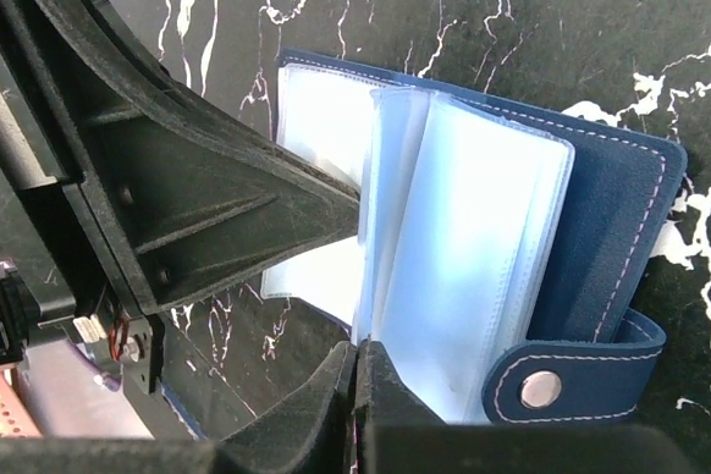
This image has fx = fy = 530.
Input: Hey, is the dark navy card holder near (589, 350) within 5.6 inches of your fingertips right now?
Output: yes
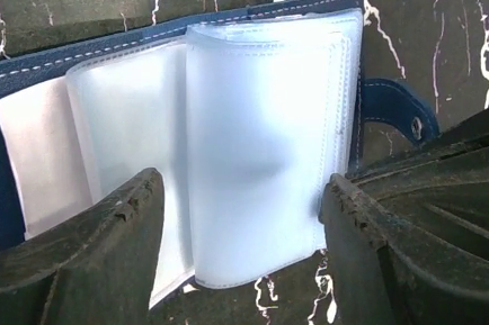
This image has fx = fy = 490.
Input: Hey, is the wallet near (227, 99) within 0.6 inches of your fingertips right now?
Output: no
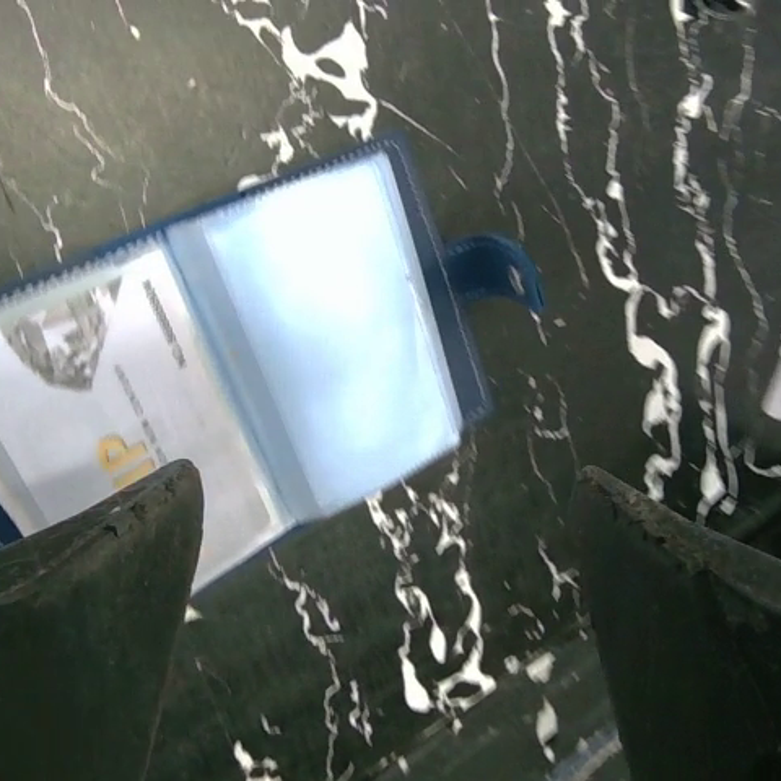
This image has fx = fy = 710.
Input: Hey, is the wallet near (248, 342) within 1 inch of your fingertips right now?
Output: no
